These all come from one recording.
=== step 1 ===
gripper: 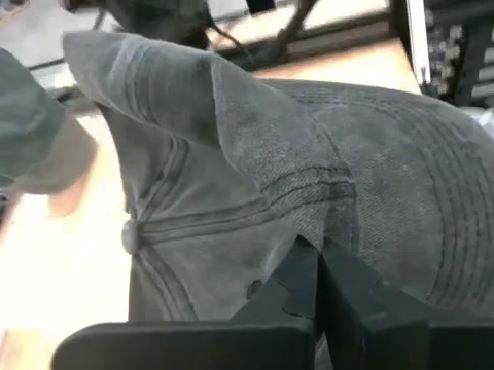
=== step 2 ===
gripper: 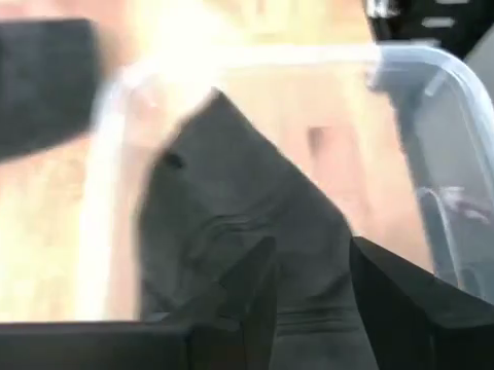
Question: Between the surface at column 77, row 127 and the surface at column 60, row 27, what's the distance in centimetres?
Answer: approx. 9.0 cm

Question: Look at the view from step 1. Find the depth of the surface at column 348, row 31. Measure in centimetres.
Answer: approx. 57.4 cm

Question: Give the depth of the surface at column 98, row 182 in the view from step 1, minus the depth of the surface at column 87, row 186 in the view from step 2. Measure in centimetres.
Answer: 29.3 cm

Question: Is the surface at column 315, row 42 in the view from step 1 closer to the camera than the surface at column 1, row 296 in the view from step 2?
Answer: nope

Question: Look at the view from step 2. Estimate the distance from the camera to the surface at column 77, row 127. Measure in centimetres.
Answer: approx. 31.5 cm

